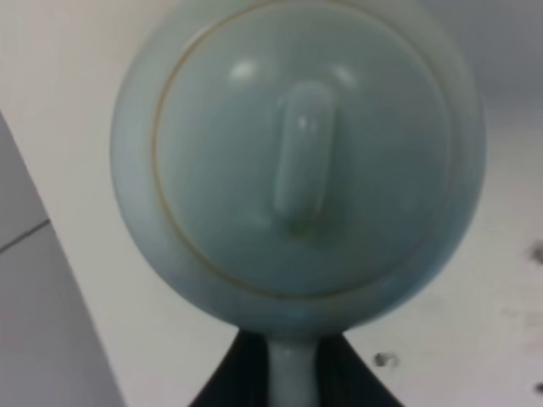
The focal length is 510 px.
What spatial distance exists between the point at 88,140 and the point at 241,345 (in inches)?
7.84

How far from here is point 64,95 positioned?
0.26 metres

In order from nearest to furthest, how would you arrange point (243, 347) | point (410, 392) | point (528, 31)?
point (243, 347), point (528, 31), point (410, 392)

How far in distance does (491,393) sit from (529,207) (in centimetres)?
10.7

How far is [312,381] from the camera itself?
101 millimetres

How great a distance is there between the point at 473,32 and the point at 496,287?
111 millimetres

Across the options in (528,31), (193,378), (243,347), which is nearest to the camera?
(243,347)

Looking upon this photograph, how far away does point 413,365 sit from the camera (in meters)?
0.27

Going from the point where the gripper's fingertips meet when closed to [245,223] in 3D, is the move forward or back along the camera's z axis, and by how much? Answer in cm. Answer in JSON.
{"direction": "forward", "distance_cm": 2.6}

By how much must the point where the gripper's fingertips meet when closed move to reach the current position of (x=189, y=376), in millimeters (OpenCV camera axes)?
(-60, 82, 216)

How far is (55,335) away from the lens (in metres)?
0.38

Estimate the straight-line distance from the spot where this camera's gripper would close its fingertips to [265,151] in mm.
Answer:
53

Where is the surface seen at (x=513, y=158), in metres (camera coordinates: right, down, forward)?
(0.090, -0.018, 0.196)

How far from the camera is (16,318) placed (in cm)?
38.6

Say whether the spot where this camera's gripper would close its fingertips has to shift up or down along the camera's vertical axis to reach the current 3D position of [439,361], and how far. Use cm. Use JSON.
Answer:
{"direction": "down", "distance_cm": 4.7}

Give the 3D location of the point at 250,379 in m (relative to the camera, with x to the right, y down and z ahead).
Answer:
(-0.005, 0.031, 0.094)

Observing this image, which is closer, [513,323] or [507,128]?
[507,128]

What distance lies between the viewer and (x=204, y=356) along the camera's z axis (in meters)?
0.33

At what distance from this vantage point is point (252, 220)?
0.15m

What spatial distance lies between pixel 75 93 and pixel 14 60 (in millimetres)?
36

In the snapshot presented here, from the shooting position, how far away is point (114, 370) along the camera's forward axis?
366mm

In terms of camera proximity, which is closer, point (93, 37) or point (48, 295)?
point (93, 37)

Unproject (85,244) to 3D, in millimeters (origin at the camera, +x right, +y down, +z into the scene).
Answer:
(-116, 23, 316)

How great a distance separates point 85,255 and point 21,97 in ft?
0.33

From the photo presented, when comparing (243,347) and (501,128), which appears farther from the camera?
(501,128)

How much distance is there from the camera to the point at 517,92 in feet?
0.60

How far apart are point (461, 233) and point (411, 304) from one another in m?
0.05
